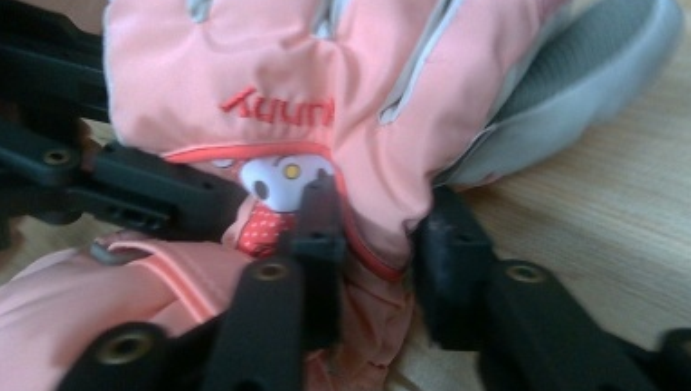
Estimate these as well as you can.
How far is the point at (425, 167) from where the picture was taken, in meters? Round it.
0.09 m.
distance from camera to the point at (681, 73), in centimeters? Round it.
11 cm.
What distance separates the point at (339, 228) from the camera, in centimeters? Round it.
8 cm.
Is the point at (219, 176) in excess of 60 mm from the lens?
Yep.
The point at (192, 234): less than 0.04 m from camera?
Nope.
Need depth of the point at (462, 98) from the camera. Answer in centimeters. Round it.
8 cm.
